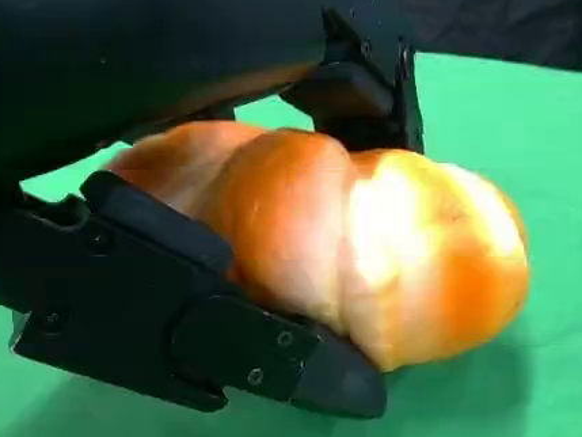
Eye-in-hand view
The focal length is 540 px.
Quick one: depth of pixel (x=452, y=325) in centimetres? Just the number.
10.8
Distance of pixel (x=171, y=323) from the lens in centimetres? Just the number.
8.6
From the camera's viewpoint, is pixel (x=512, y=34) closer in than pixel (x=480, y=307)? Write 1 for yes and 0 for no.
0
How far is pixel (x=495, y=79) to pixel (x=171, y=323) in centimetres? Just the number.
41.2
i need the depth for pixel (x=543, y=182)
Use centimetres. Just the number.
24.3
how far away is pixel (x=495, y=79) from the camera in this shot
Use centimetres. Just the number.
42.8
